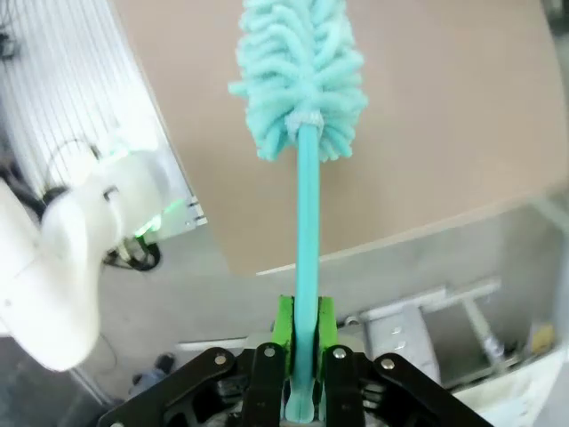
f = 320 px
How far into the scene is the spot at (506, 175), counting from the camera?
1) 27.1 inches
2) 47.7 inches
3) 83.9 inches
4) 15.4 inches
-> 4
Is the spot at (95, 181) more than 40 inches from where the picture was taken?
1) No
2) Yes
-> 1
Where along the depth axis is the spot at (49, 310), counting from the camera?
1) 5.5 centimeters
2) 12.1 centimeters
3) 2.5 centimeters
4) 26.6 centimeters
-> 4
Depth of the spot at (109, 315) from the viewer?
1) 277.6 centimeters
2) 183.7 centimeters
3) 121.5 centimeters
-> 2
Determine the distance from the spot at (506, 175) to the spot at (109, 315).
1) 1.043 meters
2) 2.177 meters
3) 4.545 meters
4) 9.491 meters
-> 2
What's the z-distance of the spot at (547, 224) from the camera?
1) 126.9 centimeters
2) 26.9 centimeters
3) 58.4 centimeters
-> 1
